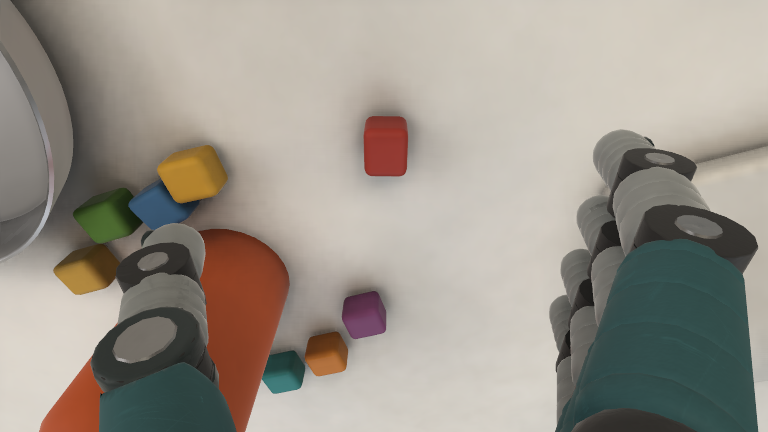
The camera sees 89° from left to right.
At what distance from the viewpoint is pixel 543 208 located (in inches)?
9.36

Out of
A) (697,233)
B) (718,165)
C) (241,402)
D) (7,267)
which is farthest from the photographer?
(7,267)

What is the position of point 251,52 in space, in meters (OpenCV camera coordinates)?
(-0.065, -0.080, 0.192)

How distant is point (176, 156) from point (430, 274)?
168mm

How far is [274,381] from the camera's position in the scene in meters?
0.294

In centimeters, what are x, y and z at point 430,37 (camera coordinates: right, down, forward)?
(2.2, -8.5, 18.8)

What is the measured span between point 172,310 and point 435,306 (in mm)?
207

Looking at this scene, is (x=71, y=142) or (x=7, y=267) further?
(x=7, y=267)

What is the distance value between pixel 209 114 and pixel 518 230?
191mm

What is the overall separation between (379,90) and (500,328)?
0.640ft

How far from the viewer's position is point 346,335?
0.298m

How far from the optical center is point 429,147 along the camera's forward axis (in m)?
0.218

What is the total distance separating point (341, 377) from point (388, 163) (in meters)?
0.208

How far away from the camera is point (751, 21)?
0.183 meters

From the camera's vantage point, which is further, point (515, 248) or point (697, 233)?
point (515, 248)

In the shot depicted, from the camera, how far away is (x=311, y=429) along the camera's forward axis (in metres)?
0.366

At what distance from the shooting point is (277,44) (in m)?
0.190

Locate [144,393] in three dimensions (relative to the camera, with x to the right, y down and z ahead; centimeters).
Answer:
(-4.9, 3.6, 8.0)

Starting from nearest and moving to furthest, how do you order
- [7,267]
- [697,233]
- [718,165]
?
[697,233] → [718,165] → [7,267]

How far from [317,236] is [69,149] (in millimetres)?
140

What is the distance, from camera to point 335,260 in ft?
0.854

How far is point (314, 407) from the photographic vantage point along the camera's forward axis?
348 mm

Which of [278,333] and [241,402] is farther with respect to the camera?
[278,333]
